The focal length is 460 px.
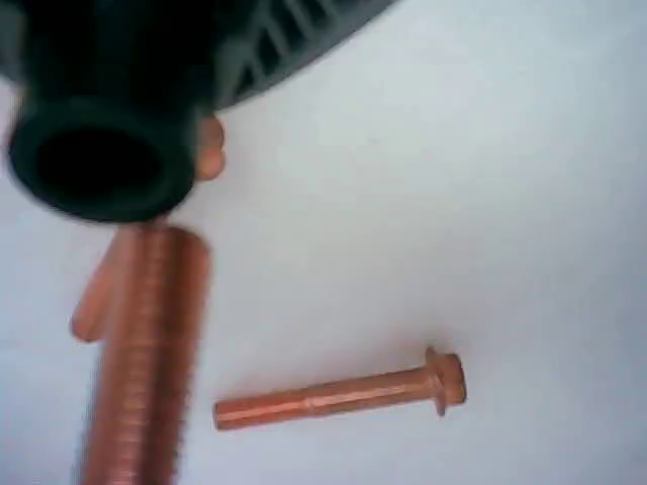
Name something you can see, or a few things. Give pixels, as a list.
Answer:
- black sleeve (102, 152)

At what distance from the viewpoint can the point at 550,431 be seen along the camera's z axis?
0.628 ft

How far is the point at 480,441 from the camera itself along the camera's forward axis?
7.62 inches
